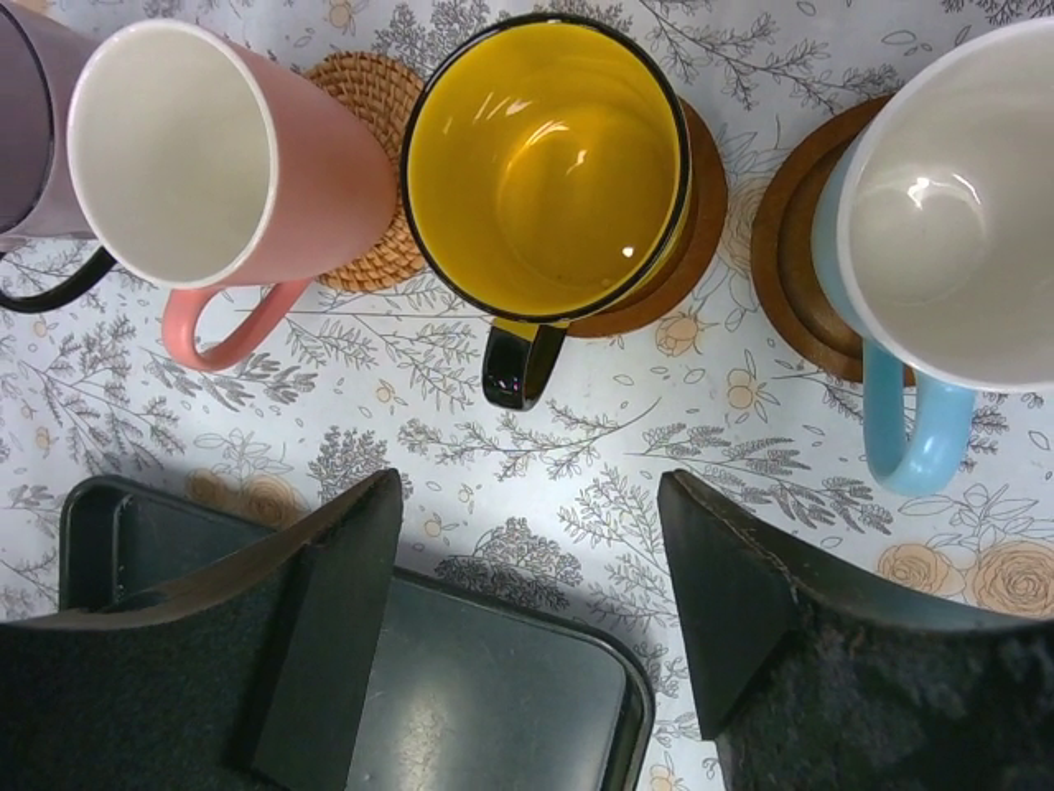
Q: Which way should the pink cup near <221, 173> slide to get farther from the centre of the photo, right or left?
A: left
Q: In a photo editor, should I drag the pink cup left or right to bring it horizontally closer to the yellow mug near <547, 160>?
A: right
Q: If the light blue mug near <934, 221> were mistakenly moved to exactly where the yellow mug near <547, 160> is, would it shift to the right or left?
A: left
